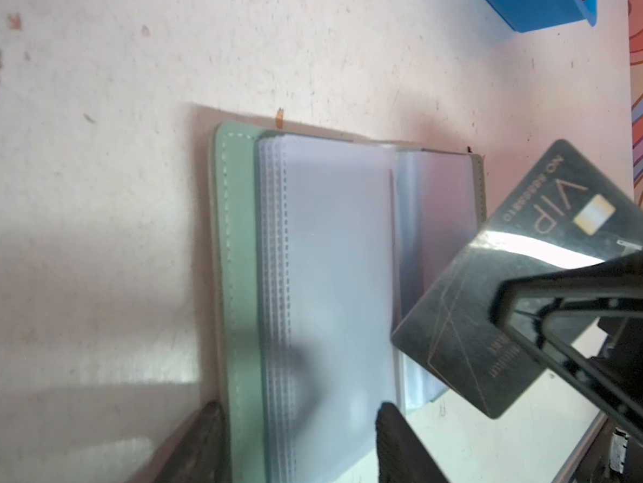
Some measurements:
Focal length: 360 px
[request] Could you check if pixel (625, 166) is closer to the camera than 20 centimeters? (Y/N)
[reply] N.
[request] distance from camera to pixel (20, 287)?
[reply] 6.9 centimeters.
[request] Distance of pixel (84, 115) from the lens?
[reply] 7.4 centimeters.
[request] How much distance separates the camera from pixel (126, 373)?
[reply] 8.3 centimeters.
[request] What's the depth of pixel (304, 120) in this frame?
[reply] 11.7 centimeters.
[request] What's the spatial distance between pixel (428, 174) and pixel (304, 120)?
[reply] 5.9 centimeters.
